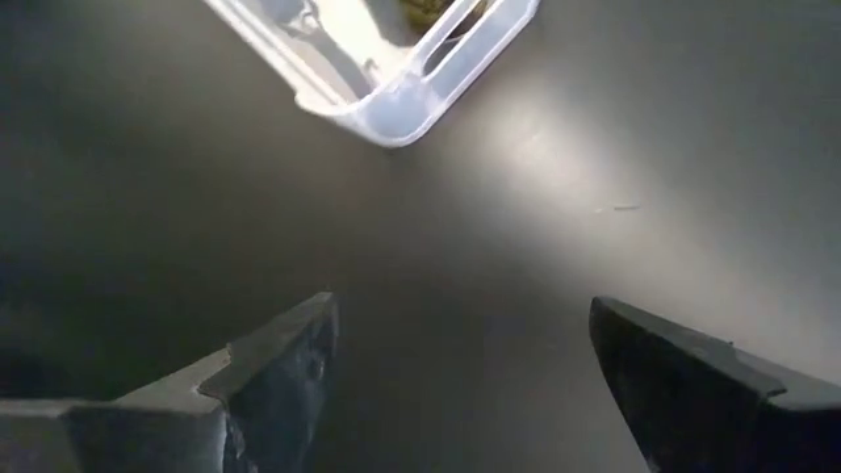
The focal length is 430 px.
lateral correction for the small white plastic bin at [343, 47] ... Left
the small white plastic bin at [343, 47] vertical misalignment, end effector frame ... 2.9 inches up
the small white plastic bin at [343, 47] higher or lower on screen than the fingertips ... Higher
